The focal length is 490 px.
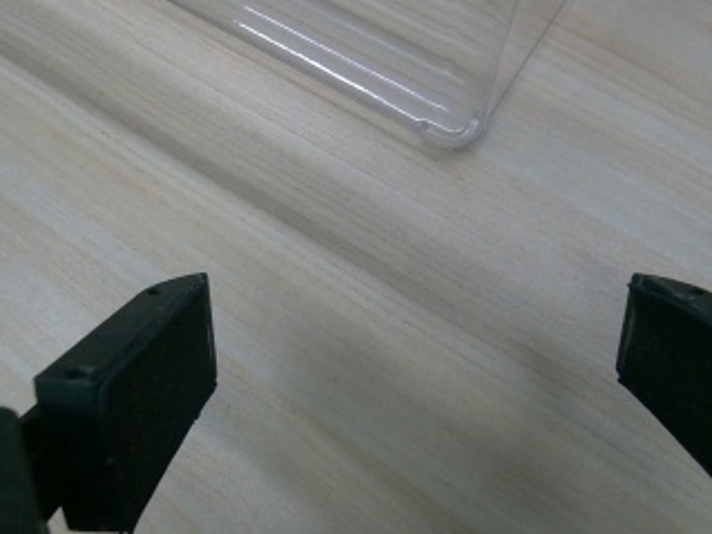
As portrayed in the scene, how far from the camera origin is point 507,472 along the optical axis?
0.374ft

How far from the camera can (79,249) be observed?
138mm

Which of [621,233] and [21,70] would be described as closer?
[621,233]

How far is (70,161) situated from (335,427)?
0.357ft

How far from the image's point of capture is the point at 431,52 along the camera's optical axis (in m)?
0.143

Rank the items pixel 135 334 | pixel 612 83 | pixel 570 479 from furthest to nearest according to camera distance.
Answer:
1. pixel 612 83
2. pixel 570 479
3. pixel 135 334

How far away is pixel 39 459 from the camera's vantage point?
0.194ft

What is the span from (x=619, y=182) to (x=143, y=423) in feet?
0.413

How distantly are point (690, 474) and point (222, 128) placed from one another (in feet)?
0.496

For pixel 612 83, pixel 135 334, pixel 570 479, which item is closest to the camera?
pixel 135 334

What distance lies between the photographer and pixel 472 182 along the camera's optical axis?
13.2 cm

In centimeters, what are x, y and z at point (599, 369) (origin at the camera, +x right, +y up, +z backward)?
(6.0, -2.5, -11.8)

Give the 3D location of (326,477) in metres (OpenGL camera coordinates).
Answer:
(-0.007, -0.051, -0.118)

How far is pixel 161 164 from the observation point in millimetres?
142

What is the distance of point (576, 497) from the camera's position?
11.1 cm

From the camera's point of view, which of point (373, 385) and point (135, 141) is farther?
point (135, 141)

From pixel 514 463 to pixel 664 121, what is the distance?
0.102 m

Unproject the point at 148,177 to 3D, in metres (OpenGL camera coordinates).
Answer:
(-0.059, 0.026, -0.141)

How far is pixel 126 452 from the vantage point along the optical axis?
0.065 metres

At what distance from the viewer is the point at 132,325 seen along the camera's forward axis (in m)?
0.073

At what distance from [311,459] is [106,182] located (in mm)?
97

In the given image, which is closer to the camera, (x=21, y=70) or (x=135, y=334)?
(x=135, y=334)

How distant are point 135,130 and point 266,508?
11.1 cm
